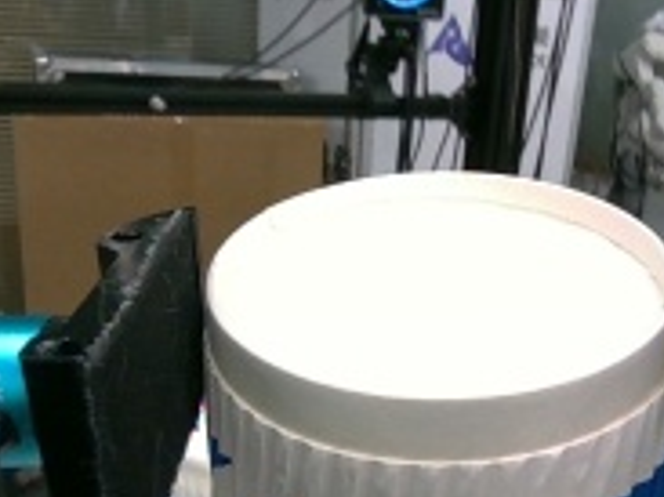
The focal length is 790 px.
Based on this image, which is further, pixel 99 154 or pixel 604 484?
pixel 99 154

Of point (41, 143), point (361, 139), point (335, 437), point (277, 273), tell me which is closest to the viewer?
point (335, 437)

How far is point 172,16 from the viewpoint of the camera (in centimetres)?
251.1

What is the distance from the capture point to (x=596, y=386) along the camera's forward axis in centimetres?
7.6

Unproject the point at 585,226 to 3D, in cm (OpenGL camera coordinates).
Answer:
(3.6, 0.3, -11.1)

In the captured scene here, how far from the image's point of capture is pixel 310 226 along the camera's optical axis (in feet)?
0.374

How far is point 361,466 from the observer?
76 mm

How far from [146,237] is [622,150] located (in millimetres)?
3155

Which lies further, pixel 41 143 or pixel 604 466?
pixel 41 143

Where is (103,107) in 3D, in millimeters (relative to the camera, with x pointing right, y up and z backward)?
(-335, 206, -1202)

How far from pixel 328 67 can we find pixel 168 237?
2.269 metres

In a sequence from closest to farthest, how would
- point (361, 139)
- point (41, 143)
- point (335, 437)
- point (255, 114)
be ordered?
point (335, 437), point (255, 114), point (41, 143), point (361, 139)

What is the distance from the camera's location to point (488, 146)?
1.416m

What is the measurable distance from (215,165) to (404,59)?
2.445 ft

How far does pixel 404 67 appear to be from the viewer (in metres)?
1.351

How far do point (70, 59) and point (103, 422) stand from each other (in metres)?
2.259

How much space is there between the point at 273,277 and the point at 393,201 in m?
0.035

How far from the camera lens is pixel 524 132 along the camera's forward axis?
1.424 meters

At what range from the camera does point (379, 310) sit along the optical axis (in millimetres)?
89

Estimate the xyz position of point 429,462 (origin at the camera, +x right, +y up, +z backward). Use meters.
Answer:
(0.009, -0.021, -0.074)

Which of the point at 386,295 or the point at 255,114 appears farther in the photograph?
the point at 255,114

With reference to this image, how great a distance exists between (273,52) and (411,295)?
2522 mm

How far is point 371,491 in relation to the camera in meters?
0.076
